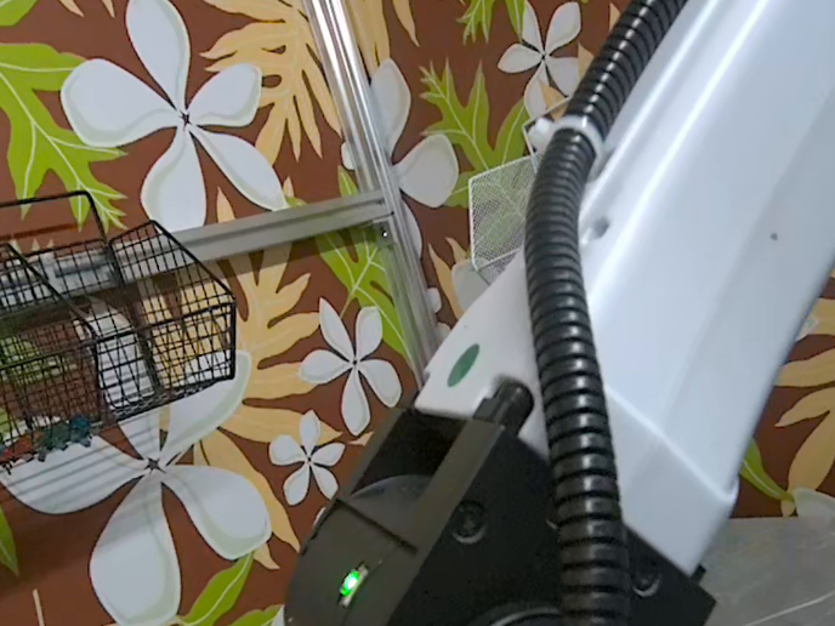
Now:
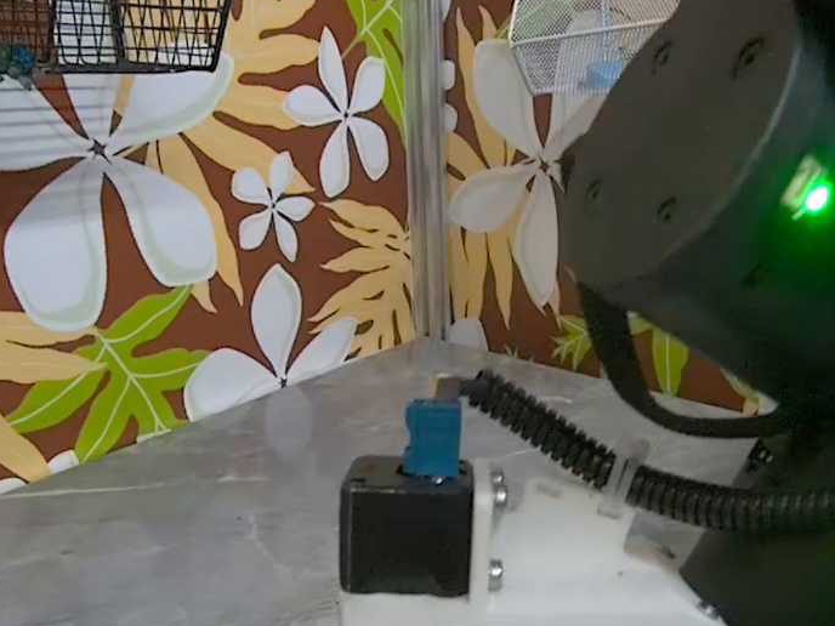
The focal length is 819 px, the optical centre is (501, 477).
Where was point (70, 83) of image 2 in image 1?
[122, 424]
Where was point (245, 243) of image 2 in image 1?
[292, 499]
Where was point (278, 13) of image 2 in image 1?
[279, 303]
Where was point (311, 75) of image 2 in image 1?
[317, 341]
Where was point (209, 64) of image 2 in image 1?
[229, 372]
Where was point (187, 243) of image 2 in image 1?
[241, 516]
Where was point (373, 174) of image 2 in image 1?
[389, 402]
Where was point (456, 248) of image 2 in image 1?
hidden
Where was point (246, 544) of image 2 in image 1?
out of view
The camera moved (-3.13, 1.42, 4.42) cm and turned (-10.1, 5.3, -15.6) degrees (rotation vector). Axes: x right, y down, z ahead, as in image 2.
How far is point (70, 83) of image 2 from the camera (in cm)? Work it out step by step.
Match in image 1: (122, 424)
Lens distortion: small, but non-square pixels can throw off triangulation
Depth by eye: about 62.7 cm
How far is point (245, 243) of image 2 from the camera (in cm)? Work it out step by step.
Match in image 1: (292, 499)
Lens distortion: small, but non-square pixels can throw off triangulation
Depth by eye: about 78.5 cm
